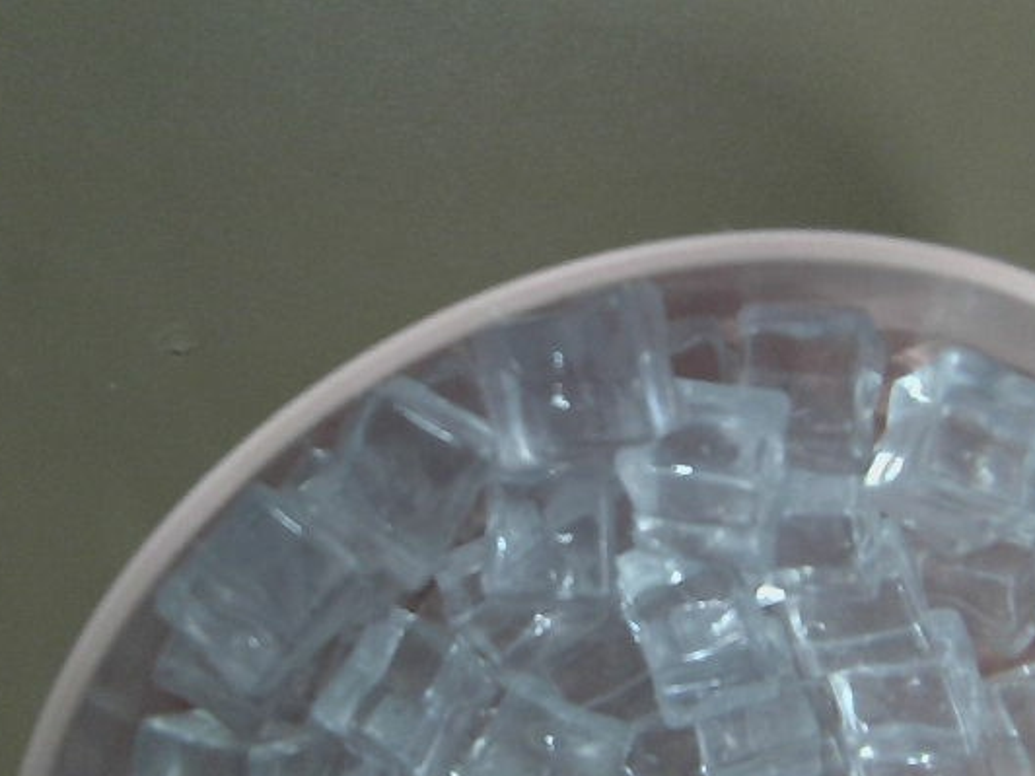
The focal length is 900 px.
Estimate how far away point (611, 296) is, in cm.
11.3
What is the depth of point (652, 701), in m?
0.159
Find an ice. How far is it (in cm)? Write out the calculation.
Pixel: (574, 378)
Endpoints: (484, 405), (667, 352)
Size in pixels = √((667 - 484)² + (405 - 352)²) = 191 px
Physical size ≈ 2.7 cm
Depth = focal length · physical size / size in pixels = 900 · 2.7 / 191 = 12.7 cm
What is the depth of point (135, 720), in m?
0.127
